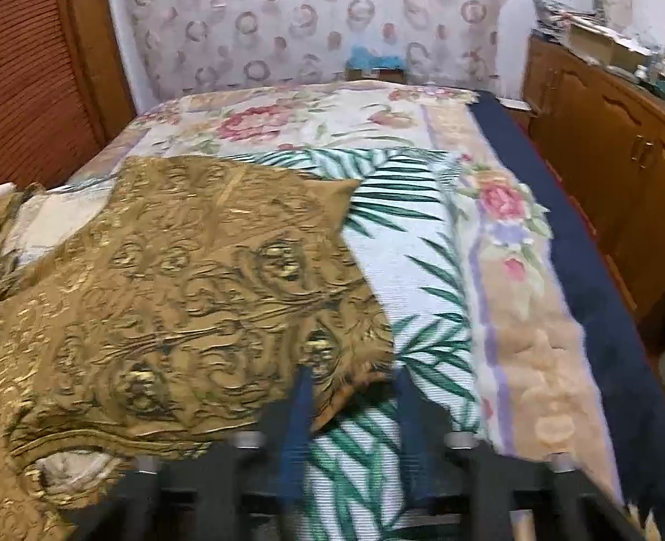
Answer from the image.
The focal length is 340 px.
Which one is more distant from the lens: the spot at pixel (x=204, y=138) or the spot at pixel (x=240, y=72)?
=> spot at pixel (x=240, y=72)
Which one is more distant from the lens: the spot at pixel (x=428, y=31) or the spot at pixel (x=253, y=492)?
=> spot at pixel (x=428, y=31)
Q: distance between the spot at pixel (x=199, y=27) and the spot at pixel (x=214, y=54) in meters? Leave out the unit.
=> 0.21
